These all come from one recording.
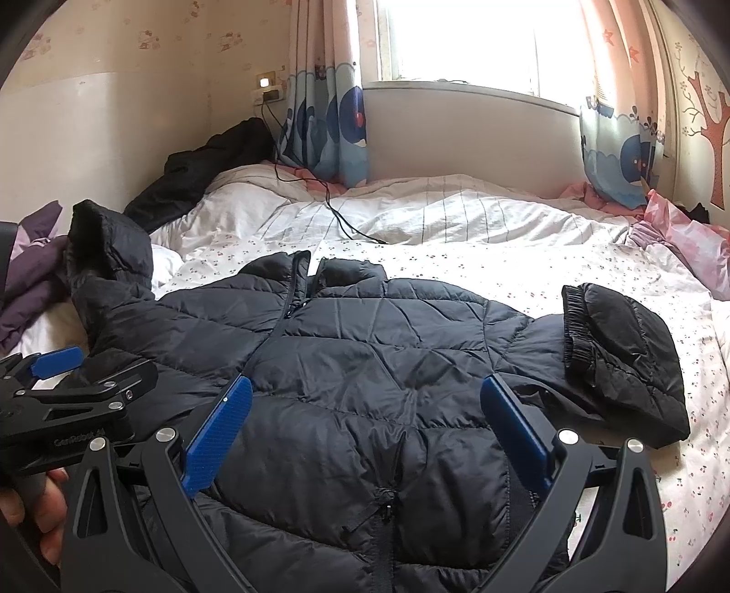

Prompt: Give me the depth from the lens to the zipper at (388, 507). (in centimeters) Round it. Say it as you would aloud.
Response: fifteen centimetres

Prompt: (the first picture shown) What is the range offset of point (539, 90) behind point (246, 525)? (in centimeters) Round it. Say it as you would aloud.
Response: sixty-one centimetres

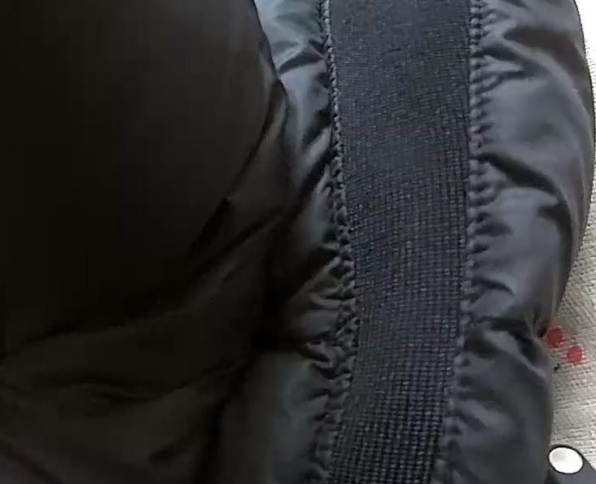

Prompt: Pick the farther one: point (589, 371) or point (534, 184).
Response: point (589, 371)

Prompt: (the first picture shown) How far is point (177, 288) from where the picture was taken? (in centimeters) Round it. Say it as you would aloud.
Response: forty-eight centimetres

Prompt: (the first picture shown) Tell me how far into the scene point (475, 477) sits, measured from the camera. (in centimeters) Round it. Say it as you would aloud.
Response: fifteen centimetres

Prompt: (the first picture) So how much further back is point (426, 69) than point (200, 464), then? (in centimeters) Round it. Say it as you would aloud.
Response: seventy-nine centimetres

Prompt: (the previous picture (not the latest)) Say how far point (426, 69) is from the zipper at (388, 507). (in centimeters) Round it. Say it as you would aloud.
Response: one hundred thirty centimetres

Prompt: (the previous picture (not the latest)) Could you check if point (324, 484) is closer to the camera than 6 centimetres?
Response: no

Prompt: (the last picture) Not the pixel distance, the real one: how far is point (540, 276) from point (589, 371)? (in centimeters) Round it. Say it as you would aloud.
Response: eight centimetres

